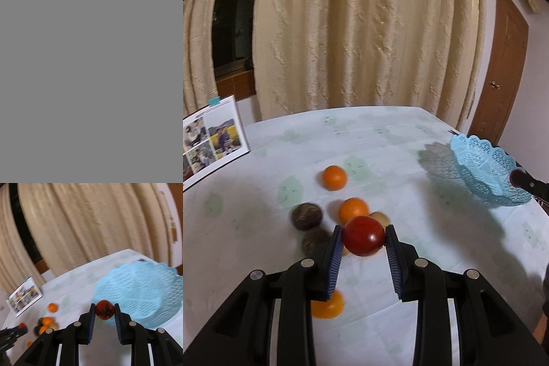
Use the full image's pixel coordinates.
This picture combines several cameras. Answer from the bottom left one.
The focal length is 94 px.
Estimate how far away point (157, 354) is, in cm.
4.7
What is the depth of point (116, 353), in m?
0.142
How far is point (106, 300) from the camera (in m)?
0.117
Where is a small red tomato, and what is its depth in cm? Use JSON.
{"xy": [104, 309], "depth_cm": 11.0}
